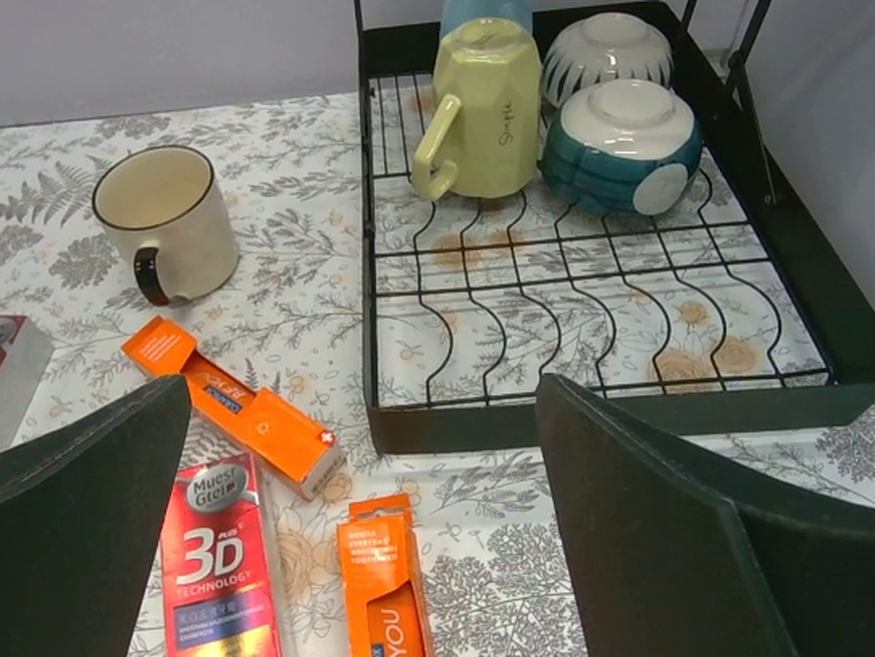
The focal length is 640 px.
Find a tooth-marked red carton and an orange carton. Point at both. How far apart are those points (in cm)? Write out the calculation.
Tooth-marked red carton: at (226, 631), depth ≈ 30.7 cm
Orange carton: at (388, 623), depth ≈ 31.9 cm
Gap across the image ≈ 7.9 cm
Depth gap = 31.9 − 30.7 = 1.2 cm
Distance = √(gap across the image² + depth gap²) = √(7.9² + 1.2²) = 8.0 cm
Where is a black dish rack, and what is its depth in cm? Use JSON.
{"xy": [819, 391], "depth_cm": 32.7}
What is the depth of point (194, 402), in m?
0.40
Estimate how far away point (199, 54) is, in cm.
63.4
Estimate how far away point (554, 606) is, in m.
0.34
